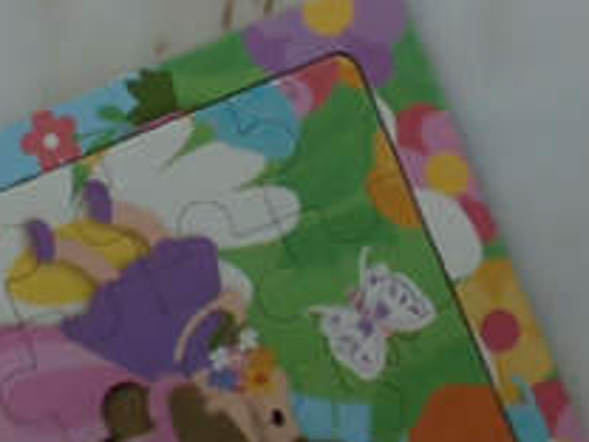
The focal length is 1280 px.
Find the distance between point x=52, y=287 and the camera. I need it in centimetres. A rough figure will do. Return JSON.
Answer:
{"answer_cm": 28}
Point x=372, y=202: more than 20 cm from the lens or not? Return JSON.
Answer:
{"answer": true}
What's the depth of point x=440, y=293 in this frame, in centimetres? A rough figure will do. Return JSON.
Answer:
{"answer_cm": 29}
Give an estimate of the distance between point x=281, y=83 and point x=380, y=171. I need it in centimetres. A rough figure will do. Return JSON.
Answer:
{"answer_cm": 3}
